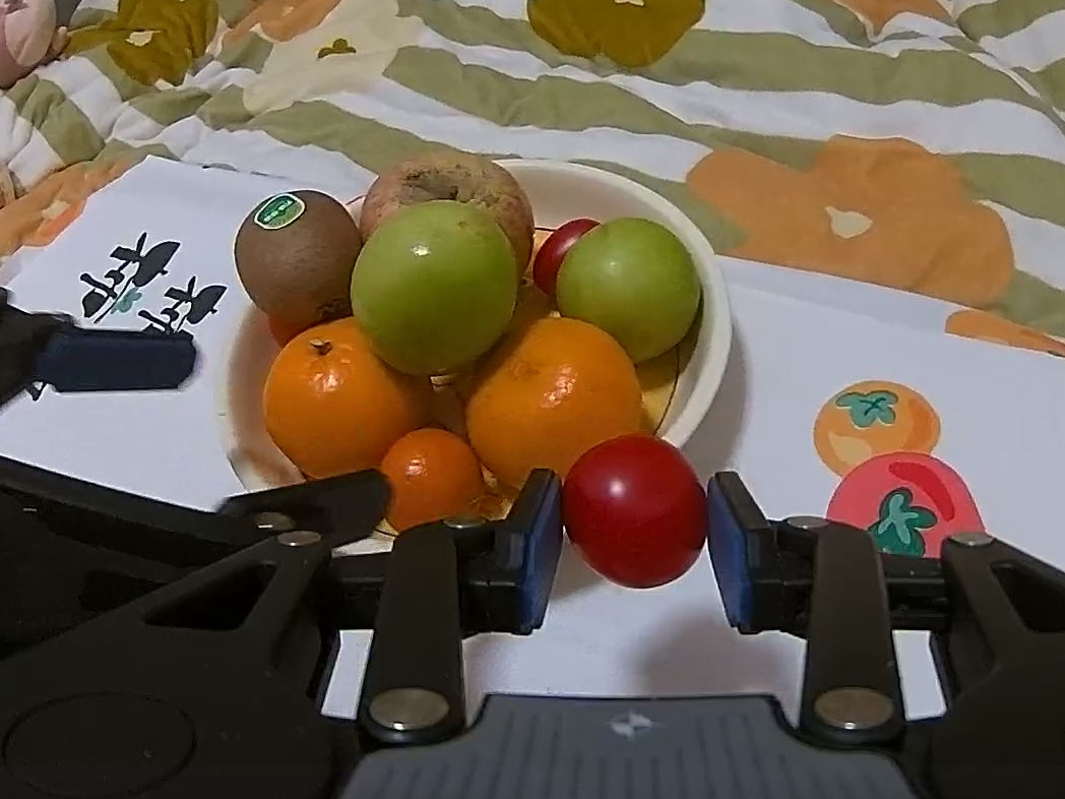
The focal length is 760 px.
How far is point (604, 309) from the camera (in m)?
0.26
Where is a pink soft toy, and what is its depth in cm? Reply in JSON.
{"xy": [4, 35], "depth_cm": 80.9}
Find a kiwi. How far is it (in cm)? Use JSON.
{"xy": [298, 245], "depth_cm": 25.3}
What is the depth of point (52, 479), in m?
0.11
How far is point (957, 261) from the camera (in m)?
0.56
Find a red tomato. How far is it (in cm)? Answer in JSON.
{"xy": [630, 502], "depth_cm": 13.6}
